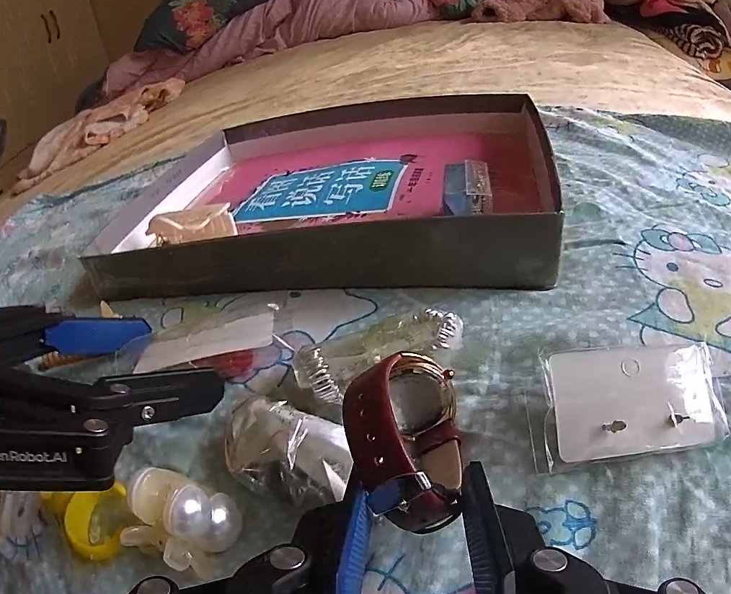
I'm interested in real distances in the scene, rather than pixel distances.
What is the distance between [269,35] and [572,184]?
4.654ft

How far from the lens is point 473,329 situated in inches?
7.38

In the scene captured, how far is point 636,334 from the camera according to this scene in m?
0.16

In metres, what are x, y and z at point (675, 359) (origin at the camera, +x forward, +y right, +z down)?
(0.138, 0.118, 0.020)

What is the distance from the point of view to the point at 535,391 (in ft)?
0.51

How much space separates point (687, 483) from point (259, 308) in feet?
0.68

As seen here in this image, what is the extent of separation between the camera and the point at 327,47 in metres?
1.11

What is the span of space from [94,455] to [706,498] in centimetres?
19.4

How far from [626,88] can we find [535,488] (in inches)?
23.24

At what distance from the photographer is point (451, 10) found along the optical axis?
1.24 m

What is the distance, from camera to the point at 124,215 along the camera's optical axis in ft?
1.01

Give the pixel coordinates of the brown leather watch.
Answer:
[400, 426]

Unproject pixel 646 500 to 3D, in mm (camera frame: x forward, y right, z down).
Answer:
(111, 90, 64)

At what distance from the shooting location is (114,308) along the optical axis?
0.27 meters

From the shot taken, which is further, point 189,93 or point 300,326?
point 189,93

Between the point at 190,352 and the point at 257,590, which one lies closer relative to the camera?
the point at 257,590

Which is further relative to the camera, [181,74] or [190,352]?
[181,74]

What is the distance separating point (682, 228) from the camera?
212 millimetres
